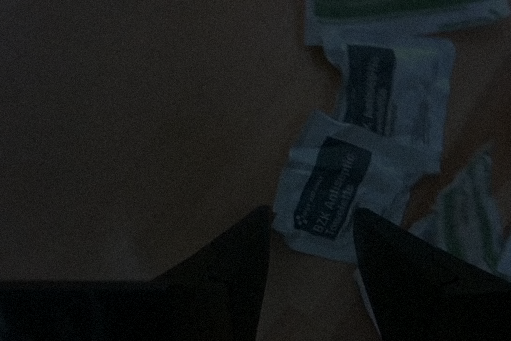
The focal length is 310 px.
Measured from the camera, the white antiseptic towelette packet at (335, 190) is 11.0 cm away.
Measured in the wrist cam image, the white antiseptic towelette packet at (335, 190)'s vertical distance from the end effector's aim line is 1.2 cm up.
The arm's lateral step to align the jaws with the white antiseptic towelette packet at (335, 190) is 0.7 cm to the right.
